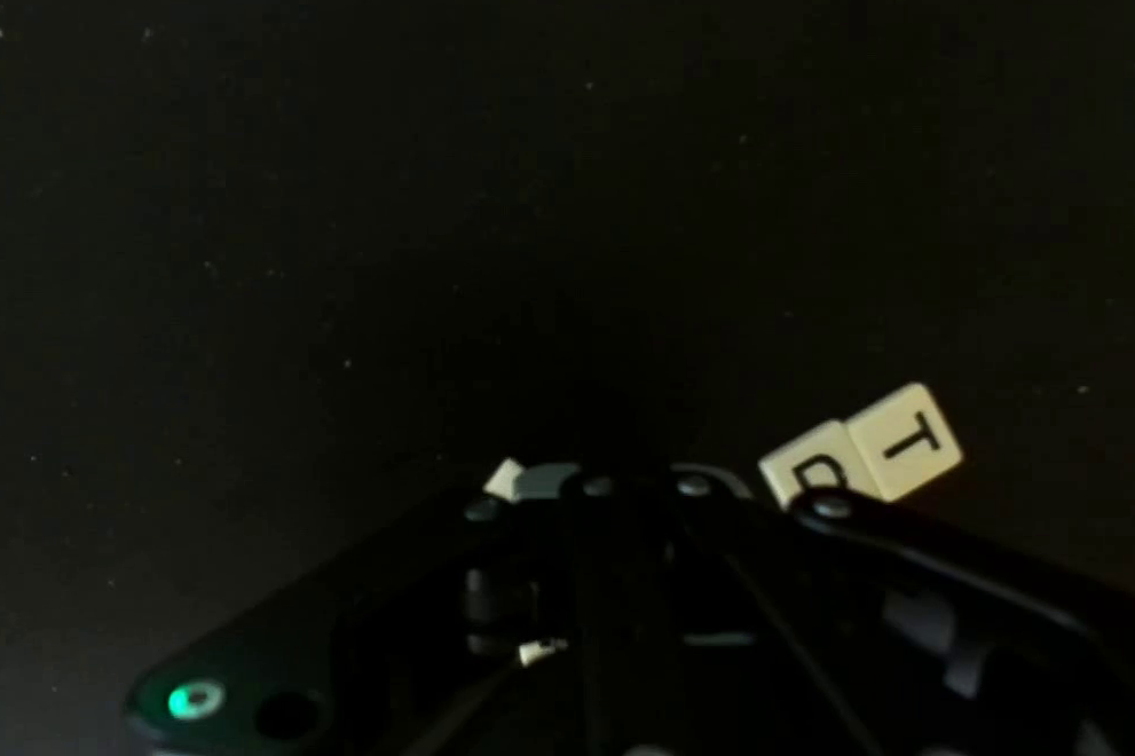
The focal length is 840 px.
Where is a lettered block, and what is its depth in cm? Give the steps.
Position in the image: (900, 433)
Edges: (880, 399), (927, 482)
Span in the image = sqrt((927 - 880)^2 + (482 - 399)^2) = 95 px
Physical span: about 2.0 cm
Depth = focal length * physical span / span in the image = 840 * 2.0 / 95 = 17.7 cm
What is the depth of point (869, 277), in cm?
17.5
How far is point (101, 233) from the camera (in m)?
0.168
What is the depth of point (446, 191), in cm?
17.1
